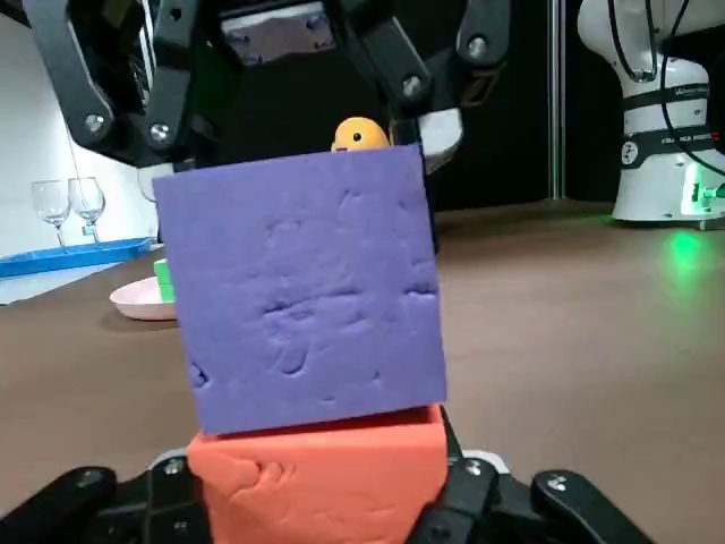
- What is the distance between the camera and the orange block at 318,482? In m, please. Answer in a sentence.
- The orange block at 318,482 sits 0.097 m from the camera.
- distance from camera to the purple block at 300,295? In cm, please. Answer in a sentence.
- The camera sees the purple block at 300,295 at a depth of 9.0 cm.
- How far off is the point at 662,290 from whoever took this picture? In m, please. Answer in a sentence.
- Measured from the camera, the point at 662,290 is 0.388 m away.
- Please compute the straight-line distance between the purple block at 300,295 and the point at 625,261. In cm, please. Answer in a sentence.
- The segment joining the purple block at 300,295 and the point at 625,261 has a length of 52.6 cm.
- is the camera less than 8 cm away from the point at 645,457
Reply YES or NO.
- NO
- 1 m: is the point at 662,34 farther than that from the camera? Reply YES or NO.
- NO
